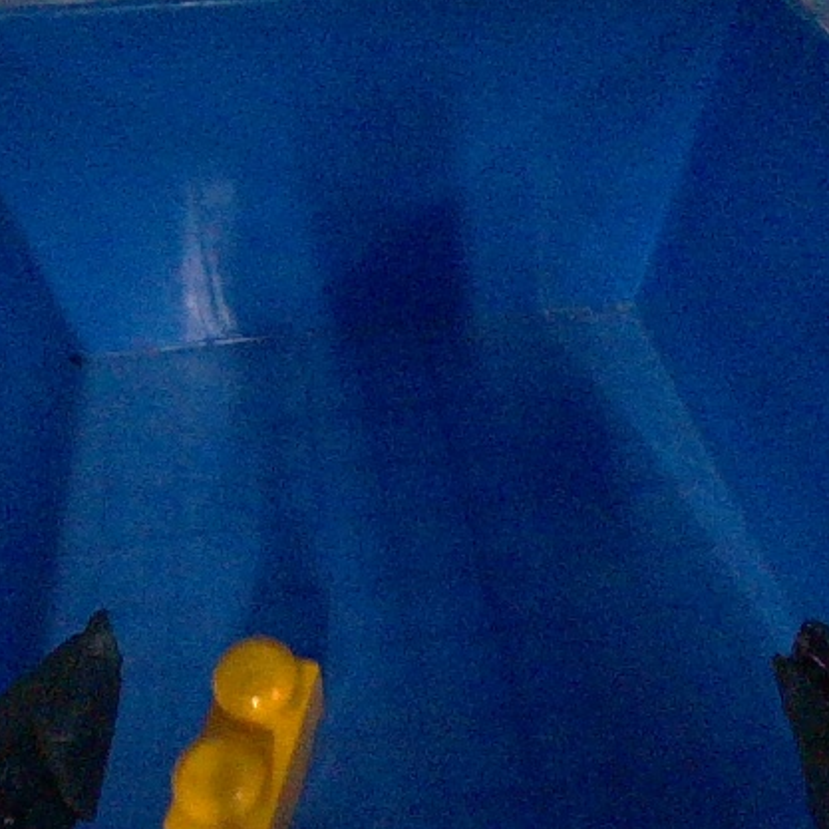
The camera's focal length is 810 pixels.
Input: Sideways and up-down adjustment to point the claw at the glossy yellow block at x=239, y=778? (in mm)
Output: 48 mm left, 125 mm down.
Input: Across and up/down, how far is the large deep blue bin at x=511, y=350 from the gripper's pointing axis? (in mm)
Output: 65 mm right, 85 mm down.
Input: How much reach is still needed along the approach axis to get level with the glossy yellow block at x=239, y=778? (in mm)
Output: 86 mm.
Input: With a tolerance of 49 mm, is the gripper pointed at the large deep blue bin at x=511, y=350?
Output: No.
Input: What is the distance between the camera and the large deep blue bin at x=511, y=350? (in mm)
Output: 425 mm.
